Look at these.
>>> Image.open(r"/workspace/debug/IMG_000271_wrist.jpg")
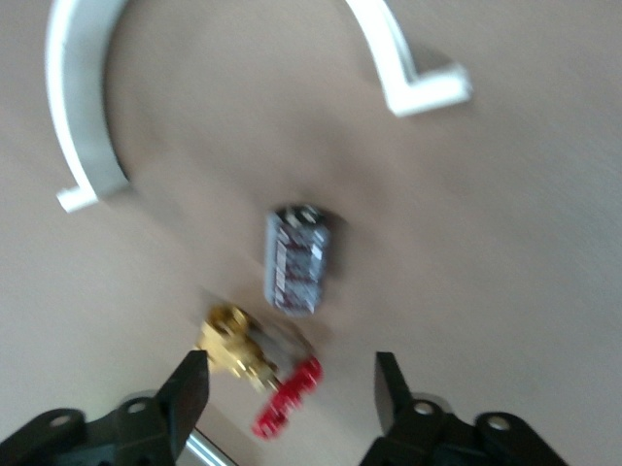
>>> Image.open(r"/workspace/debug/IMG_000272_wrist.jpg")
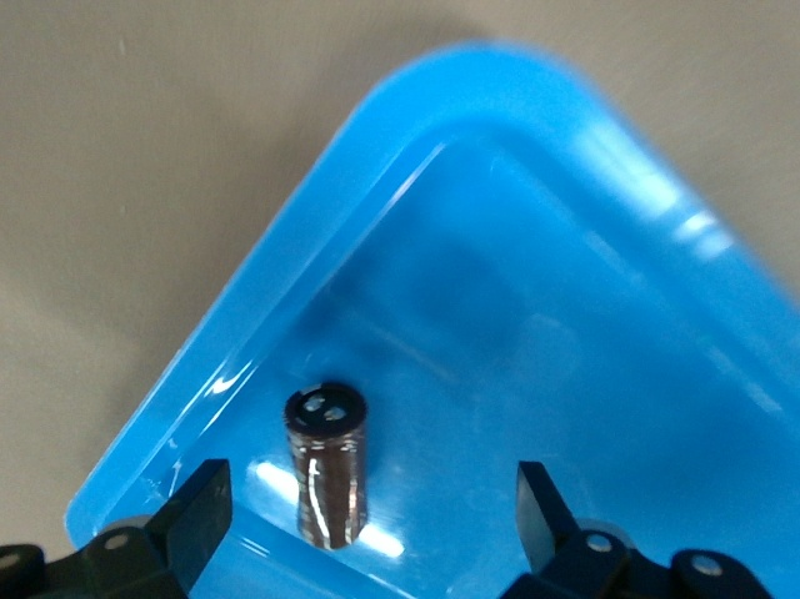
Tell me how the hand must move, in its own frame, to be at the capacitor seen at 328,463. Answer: I'd say 15 millimeters left, 9 millimeters up and 1 millimeter back.
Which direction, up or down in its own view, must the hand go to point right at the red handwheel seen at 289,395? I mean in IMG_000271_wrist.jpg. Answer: Down, toward the red handwheel seen at 289,395.
